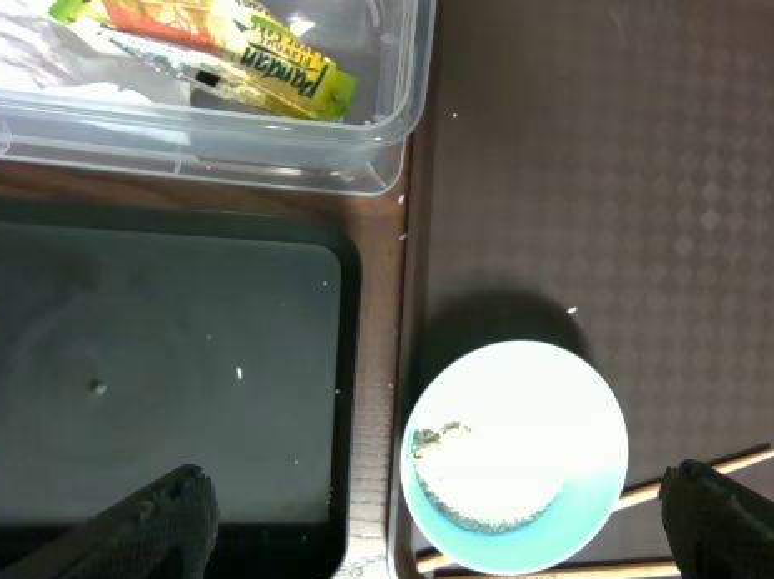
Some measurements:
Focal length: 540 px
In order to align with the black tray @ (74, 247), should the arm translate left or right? left
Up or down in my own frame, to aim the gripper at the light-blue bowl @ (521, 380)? down
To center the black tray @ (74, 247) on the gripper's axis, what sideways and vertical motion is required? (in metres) left by 0.190, down by 0.027
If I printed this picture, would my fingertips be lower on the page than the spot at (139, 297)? Yes.
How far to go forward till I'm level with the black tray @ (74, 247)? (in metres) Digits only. 0.195
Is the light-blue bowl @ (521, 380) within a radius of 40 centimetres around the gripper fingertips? Yes.
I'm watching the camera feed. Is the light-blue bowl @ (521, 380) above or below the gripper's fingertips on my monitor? Above.
